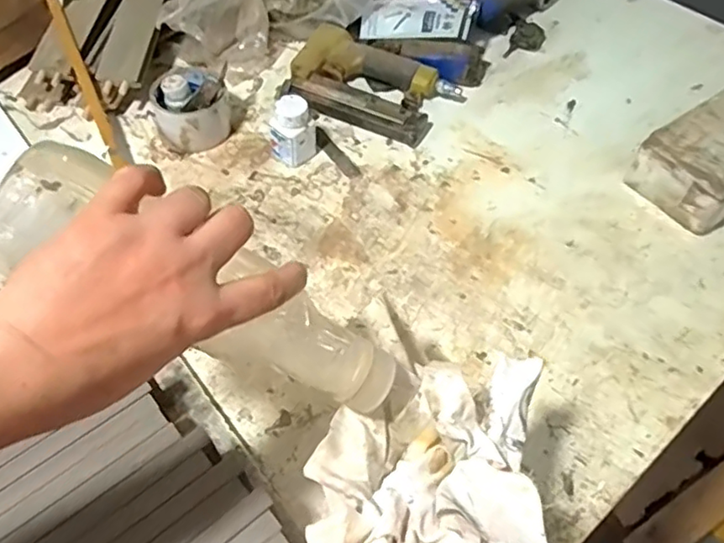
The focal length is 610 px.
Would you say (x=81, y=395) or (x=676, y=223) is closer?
(x=81, y=395)

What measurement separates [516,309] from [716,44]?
548 millimetres

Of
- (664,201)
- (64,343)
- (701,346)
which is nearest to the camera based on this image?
(64,343)

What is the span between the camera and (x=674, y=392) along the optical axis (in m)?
0.524

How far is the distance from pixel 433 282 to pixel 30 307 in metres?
0.409

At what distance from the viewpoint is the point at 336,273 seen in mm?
602

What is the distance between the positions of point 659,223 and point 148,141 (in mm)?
583

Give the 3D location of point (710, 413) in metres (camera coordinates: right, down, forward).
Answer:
(0.784, 0.318, 1.360)

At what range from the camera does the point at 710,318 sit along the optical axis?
22.34 inches

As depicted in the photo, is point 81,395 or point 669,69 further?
point 669,69

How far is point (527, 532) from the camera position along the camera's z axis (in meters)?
0.332

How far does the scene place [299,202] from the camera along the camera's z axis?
0.661 metres

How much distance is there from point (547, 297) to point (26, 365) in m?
0.467

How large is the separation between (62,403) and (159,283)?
0.195 feet

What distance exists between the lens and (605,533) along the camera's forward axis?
3.969 feet

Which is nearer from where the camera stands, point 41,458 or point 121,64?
point 41,458

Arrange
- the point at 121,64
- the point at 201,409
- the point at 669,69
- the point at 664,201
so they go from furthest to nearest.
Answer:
the point at 669,69 → the point at 121,64 → the point at 664,201 → the point at 201,409

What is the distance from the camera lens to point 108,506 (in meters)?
0.392

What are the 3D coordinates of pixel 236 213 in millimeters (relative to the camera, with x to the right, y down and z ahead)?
(-61, -28, 293)

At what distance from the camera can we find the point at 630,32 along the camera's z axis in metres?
0.860

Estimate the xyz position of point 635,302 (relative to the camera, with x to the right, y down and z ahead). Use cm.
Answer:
(26.2, 2.9, 58.1)

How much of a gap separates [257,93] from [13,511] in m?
0.548

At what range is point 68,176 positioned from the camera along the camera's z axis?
0.298 meters
